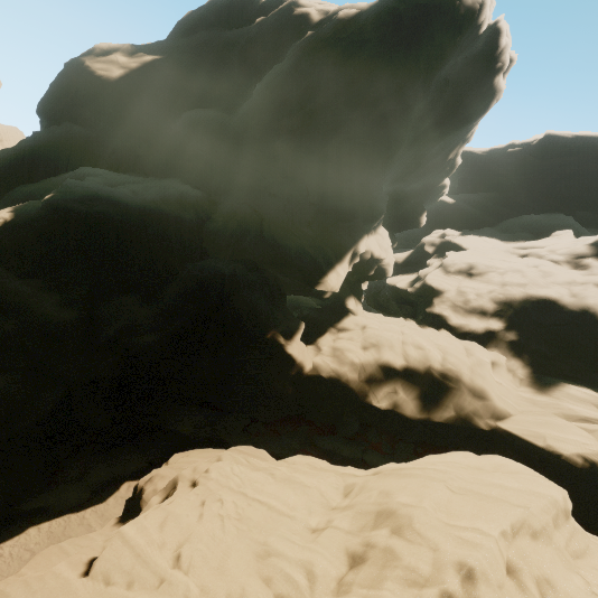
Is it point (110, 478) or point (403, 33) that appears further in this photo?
point (403, 33)

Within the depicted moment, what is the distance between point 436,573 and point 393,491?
2.24 m

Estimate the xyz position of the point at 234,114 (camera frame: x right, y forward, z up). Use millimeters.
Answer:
(-5635, 30219, 16125)

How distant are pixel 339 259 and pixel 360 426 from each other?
1108 centimetres

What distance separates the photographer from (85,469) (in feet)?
58.9

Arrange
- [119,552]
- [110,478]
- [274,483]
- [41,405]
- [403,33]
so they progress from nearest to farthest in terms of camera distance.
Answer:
[119,552] < [274,483] < [41,405] < [110,478] < [403,33]

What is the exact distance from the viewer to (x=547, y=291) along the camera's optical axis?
91.5 feet

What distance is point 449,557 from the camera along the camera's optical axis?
7223 millimetres

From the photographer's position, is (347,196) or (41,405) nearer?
(41,405)

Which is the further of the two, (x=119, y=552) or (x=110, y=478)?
(x=110, y=478)

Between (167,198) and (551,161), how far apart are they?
5129 centimetres

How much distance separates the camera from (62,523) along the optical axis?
15595 millimetres

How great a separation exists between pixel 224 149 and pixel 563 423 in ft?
94.5

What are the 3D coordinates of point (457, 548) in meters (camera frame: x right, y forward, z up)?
(3.09, 7.39, -4.84)

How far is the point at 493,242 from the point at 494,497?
1383 inches

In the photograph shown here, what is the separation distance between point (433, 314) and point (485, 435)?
372 inches

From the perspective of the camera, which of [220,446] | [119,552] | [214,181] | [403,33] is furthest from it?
[214,181]

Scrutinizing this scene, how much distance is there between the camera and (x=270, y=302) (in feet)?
77.6

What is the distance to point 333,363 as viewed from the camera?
77.7 feet

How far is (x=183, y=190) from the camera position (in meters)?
26.4

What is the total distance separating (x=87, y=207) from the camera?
19.8 meters

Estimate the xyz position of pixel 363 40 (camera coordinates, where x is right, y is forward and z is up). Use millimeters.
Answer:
(4578, 24545, 18440)

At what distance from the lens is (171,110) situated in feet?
102
